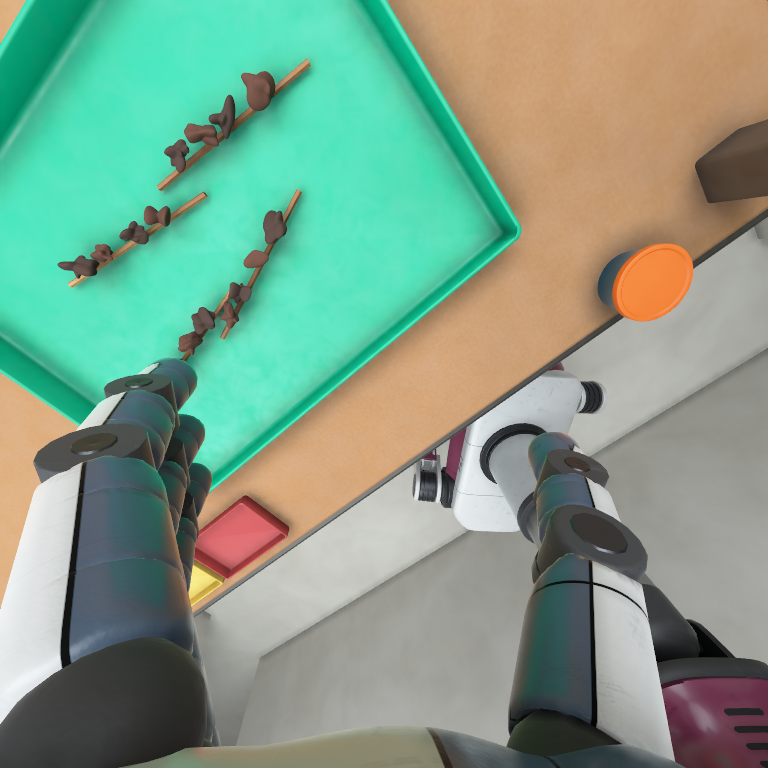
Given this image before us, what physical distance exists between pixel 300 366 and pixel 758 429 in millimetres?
1674

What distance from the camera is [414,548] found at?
1759 mm

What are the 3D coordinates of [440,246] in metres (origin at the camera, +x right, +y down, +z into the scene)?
(0.074, -0.180, 0.423)

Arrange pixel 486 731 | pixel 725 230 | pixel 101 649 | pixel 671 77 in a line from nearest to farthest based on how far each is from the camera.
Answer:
1. pixel 101 649
2. pixel 671 77
3. pixel 725 230
4. pixel 486 731

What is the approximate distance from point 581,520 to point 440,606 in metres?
1.767

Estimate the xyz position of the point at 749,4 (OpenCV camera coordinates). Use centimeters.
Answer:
(39.2, -40.7, 34.5)

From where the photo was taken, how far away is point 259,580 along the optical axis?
1.811 meters

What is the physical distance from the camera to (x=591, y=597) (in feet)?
0.215

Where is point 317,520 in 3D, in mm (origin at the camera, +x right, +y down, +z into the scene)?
(-125, 256, 605)

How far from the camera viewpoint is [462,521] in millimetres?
950

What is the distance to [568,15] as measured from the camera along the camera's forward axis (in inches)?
13.52

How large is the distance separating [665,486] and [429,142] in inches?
60.01

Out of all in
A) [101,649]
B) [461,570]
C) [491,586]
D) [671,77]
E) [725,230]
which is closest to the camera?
[101,649]

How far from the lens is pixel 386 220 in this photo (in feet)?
1.340

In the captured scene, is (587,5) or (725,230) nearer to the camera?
(587,5)

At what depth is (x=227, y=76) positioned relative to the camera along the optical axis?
0.349 m

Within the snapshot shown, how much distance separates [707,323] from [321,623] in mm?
2482

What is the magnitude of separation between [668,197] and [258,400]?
62.6 cm

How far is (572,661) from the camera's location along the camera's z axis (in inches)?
2.18

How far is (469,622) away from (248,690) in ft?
6.275

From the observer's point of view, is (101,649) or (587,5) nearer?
(101,649)

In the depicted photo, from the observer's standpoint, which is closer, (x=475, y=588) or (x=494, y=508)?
(x=494, y=508)

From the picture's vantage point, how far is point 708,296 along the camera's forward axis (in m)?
1.276
